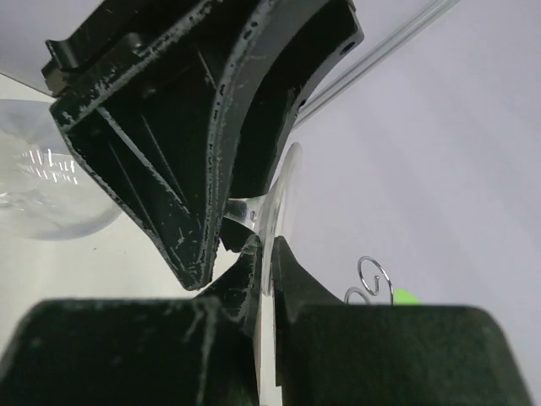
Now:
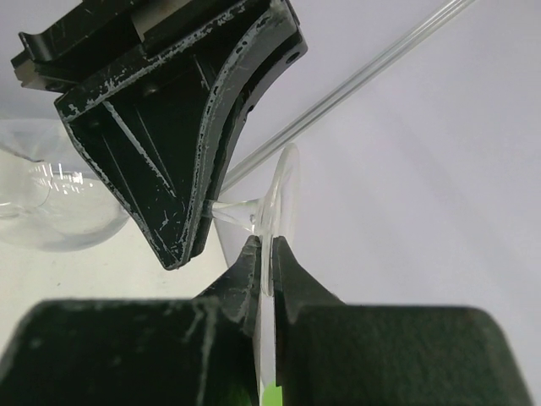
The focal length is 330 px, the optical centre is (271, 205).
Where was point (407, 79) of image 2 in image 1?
[448, 39]
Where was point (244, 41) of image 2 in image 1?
moved
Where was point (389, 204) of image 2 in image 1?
[425, 174]
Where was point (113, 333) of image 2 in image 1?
on the gripper
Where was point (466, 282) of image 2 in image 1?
[509, 256]
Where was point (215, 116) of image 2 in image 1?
moved
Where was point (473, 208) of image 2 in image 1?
[520, 177]
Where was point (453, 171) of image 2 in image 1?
[498, 137]
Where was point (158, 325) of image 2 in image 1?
on the gripper
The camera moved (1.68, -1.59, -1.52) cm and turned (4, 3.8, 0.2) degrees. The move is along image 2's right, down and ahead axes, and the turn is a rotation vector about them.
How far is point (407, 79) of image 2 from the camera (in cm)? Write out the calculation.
Same point in image 1: (448, 39)
Lens distortion: small
Corrected for the turn = (448, 39) rotated by (-4, -3.8, -0.2) degrees = (415, 71)
Shift in x = 415 - 407 = 8 px, too small to triangulate
Depth by eye ≈ 78.0 cm
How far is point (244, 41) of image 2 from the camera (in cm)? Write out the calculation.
Same point in image 1: it moved, so can't triangulate
Depth by eye ≈ 11.0 cm
